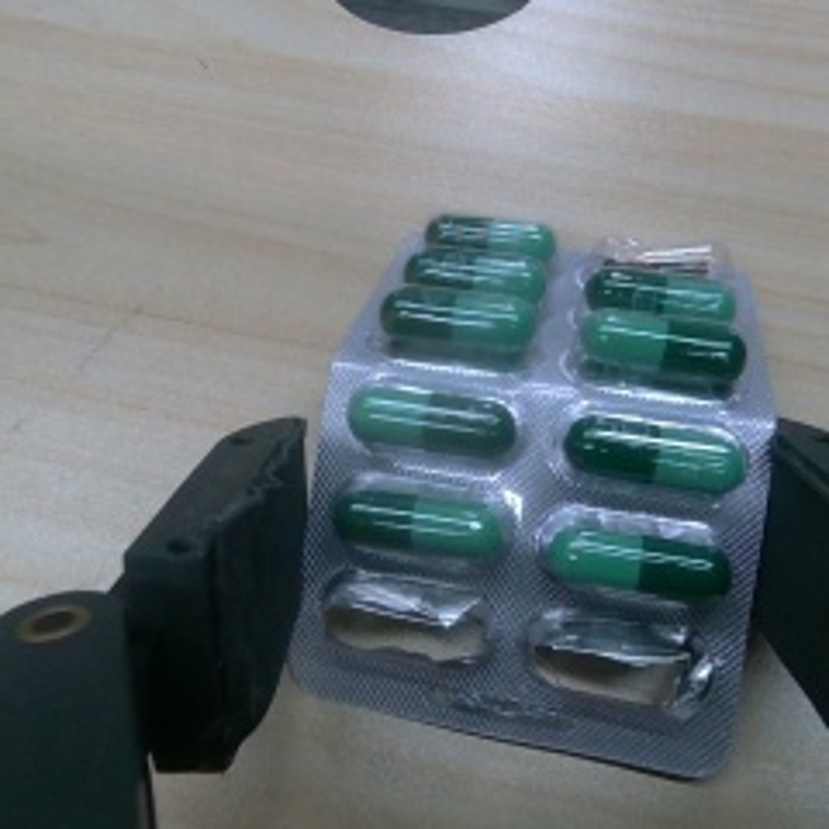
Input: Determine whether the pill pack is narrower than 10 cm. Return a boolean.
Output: true
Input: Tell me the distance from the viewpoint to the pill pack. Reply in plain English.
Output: Roughly 8.4 cm.
